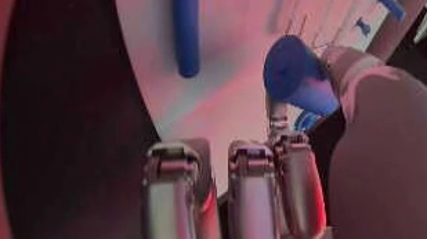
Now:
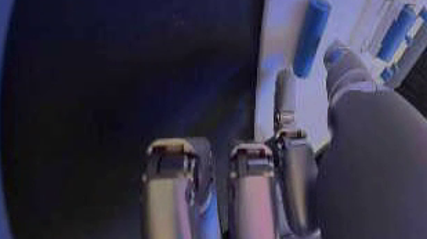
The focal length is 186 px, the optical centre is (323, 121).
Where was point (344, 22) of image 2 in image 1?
[255, 2]
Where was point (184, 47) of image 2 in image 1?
[49, 58]
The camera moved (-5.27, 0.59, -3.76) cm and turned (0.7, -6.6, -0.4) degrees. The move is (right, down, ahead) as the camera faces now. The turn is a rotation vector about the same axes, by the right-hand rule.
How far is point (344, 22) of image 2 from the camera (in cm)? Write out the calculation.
In image 1: (255, 2)
Lens distortion: too large to triangulate
Depth: about 15.8 cm
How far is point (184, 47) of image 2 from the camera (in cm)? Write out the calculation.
In image 1: (49, 58)
Lens distortion: too large to triangulate
Depth: about 7.6 cm
